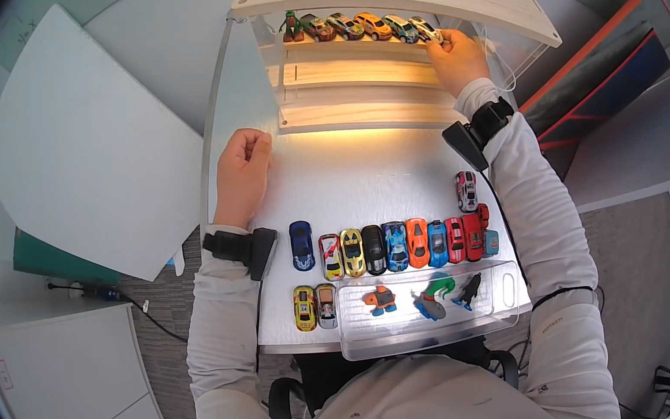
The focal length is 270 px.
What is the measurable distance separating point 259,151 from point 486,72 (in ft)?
1.042

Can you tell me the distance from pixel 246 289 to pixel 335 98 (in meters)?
0.314

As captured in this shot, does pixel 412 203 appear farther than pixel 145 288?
No

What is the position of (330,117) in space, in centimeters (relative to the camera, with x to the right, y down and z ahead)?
(-0.8, -14.2, 39.6)

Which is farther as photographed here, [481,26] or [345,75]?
[481,26]

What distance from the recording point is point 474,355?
1.521 feet

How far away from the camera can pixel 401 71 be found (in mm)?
362

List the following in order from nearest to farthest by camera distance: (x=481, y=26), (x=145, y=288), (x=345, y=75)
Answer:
1. (x=345, y=75)
2. (x=481, y=26)
3. (x=145, y=288)

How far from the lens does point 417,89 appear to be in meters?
0.405

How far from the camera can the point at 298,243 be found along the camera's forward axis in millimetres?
357

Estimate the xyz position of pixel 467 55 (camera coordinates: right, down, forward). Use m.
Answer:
(0.165, -0.200, 0.267)

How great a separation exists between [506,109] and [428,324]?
0.316 metres

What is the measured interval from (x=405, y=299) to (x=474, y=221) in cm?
15.5

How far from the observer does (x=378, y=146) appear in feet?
1.289

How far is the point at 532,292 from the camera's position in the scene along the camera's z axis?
0.751 feet

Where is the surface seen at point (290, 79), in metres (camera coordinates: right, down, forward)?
(-0.069, -0.194, 0.358)

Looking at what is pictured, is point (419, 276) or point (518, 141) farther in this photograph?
point (419, 276)

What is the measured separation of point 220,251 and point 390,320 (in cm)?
25.3

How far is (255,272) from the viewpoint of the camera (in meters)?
0.339

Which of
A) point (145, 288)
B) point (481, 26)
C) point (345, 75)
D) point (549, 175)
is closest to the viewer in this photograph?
point (549, 175)

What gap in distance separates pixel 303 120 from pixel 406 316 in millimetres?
332

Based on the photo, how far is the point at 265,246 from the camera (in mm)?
340

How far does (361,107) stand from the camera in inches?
15.58
